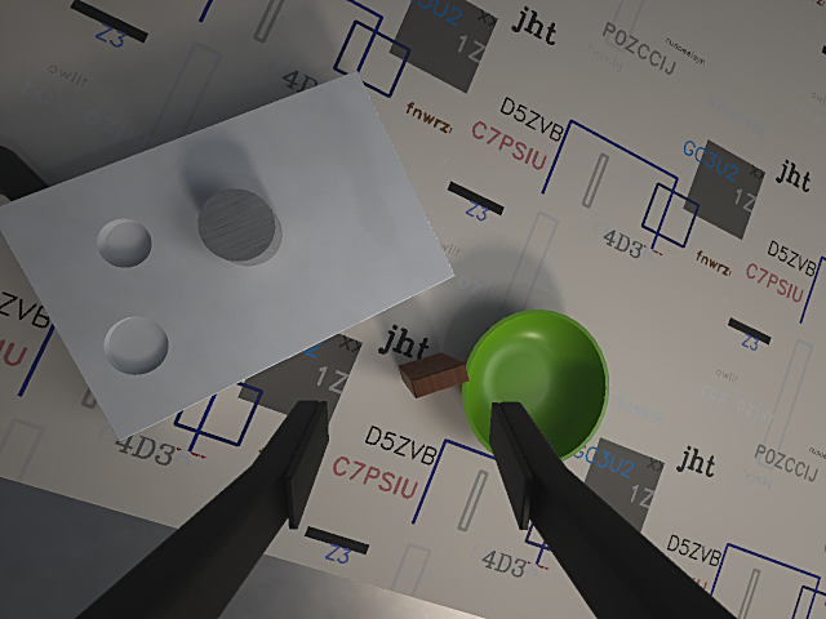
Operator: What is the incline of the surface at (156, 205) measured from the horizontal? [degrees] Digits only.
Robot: 0
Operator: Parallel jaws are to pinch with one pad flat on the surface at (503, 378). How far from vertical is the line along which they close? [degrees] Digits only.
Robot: 0
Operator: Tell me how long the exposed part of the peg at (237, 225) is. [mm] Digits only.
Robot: 20
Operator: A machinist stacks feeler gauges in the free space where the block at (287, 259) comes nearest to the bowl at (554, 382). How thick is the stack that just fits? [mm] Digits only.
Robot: 44
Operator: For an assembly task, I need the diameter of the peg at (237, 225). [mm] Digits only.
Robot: 38
